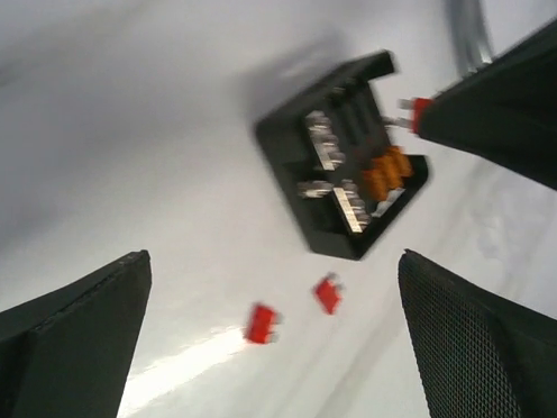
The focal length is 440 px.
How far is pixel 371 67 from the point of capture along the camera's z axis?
236mm

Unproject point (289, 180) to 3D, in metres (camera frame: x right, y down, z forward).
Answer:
(0.005, -0.015, 0.226)

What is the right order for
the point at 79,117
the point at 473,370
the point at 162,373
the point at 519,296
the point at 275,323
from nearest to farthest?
1. the point at 473,370
2. the point at 79,117
3. the point at 162,373
4. the point at 275,323
5. the point at 519,296

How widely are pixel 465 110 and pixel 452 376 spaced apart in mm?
118

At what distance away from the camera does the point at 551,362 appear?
0.200 feet

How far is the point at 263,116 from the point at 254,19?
0.049 meters

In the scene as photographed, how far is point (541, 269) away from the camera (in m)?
0.486

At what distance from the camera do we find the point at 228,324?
0.719 ft

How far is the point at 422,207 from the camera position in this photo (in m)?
0.327

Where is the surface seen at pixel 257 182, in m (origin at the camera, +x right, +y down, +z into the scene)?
(-0.011, -0.014, 0.227)

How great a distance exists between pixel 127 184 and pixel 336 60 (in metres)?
0.148

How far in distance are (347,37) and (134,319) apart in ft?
0.686

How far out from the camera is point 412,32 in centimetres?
31.0

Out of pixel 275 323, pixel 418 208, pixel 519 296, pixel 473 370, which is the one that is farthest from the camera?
pixel 519 296

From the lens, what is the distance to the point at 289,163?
21.8 centimetres

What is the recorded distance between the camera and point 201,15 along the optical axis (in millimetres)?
202

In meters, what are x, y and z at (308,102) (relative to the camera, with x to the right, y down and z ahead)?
(0.015, -0.052, 0.217)

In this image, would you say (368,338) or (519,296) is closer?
(368,338)

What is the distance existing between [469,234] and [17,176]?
33.9 centimetres

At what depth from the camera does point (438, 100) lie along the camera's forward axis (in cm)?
19.0

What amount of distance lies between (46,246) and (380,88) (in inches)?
8.63

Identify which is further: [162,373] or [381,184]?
[381,184]

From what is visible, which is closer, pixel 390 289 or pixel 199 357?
pixel 199 357
